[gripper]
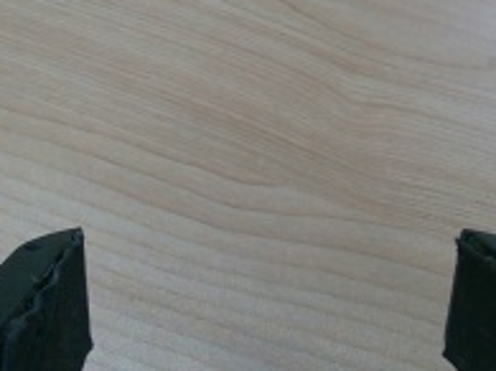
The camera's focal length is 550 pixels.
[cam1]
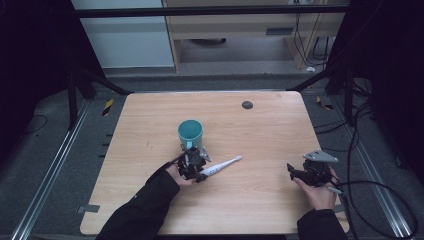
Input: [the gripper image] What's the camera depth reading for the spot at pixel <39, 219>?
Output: roughly 0.156 meters
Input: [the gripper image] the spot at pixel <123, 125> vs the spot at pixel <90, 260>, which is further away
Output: the spot at pixel <123, 125>
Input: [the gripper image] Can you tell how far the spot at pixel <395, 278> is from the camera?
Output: roughly 0.160 meters
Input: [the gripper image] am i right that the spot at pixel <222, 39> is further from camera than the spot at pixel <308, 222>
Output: yes
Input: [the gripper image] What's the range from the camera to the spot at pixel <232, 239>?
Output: roughly 0.160 meters
